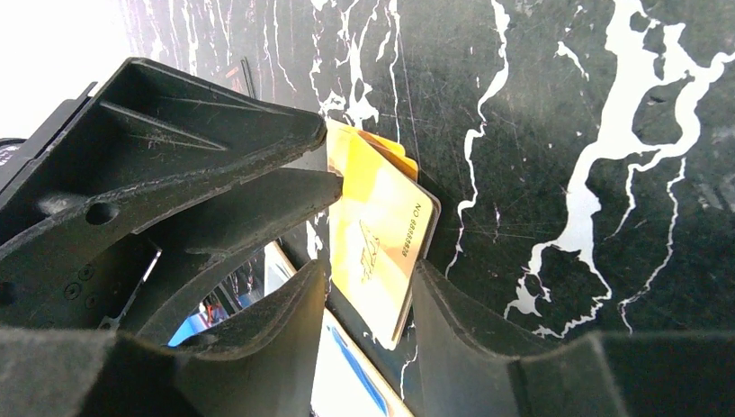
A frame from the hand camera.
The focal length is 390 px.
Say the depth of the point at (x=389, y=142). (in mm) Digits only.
155
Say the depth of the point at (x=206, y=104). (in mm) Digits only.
155
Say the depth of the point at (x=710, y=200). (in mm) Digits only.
80
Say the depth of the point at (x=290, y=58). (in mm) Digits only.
197
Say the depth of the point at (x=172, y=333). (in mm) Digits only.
176
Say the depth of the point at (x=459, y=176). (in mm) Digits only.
132
